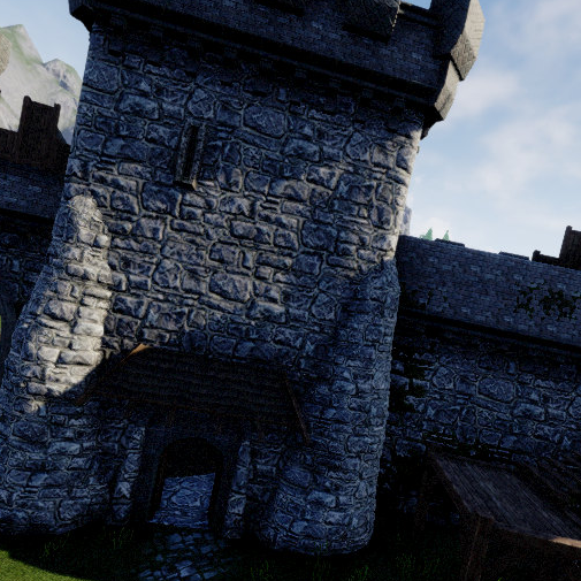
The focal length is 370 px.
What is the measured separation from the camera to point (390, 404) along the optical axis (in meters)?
13.3

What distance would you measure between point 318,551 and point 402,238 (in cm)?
1019

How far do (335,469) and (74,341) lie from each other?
27.2 feet

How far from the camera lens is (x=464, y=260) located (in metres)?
12.6

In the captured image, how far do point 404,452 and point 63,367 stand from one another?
11.5 m

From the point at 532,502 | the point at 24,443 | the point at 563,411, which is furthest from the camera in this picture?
the point at 563,411

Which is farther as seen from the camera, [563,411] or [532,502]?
[563,411]

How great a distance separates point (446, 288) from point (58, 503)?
13482mm

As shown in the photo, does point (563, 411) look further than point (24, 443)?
Yes

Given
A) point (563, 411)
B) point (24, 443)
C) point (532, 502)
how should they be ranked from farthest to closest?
point (563, 411) → point (24, 443) → point (532, 502)

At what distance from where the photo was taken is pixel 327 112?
11.1 metres

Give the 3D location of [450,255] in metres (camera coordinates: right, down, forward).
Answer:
(5.65, -1.19, 12.68)

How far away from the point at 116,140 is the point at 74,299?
459 cm

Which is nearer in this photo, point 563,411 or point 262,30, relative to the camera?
point 262,30

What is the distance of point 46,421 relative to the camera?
10.2 meters

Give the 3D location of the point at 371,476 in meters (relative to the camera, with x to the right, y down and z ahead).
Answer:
(2.51, 5.79, 10.98)

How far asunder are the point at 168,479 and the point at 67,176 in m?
10.6

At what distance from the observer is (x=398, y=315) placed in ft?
42.5

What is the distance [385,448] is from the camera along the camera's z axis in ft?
43.5

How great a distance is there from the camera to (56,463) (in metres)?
10.3

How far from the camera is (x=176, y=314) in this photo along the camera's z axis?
11049 millimetres

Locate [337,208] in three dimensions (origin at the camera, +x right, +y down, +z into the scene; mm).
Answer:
(1463, -2454, 11264)

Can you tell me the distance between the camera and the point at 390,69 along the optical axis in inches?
425
